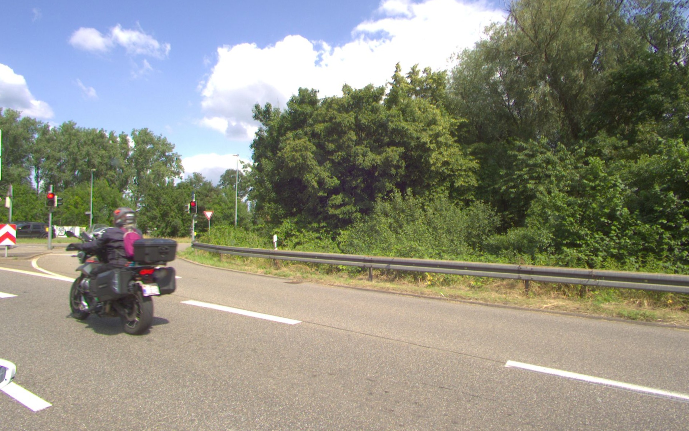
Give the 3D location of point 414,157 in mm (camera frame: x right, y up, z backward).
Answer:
(4483, 3528, -23959)

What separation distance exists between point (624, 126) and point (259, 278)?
73.7 ft

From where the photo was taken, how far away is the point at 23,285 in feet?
29.0

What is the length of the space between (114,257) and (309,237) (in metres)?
16.6

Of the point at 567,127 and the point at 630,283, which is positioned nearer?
the point at 630,283

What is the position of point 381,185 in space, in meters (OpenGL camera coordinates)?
(2.21, 1.68, -22.26)

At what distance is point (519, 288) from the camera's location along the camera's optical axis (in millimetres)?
8525

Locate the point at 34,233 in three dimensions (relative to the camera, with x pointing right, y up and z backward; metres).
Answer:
(-26.83, -1.50, -32.94)

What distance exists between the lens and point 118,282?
4.72 metres

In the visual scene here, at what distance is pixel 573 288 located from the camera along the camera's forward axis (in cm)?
816

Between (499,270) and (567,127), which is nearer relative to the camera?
(499,270)

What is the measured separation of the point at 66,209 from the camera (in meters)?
75.0

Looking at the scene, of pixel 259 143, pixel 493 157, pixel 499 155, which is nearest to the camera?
pixel 493 157

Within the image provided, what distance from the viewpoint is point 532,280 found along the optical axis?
25.8 ft

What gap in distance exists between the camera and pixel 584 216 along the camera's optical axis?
35.4 ft

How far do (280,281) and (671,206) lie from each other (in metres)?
10.6

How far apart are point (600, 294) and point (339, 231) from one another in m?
15.1

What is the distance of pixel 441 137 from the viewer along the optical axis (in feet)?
75.6

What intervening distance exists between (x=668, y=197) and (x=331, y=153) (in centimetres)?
1788

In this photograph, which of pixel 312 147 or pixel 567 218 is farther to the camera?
pixel 312 147

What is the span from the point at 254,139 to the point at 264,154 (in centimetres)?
254

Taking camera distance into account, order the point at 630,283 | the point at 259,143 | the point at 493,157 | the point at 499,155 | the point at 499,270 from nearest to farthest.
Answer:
the point at 630,283
the point at 499,270
the point at 493,157
the point at 499,155
the point at 259,143

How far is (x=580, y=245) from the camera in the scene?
35.1 feet
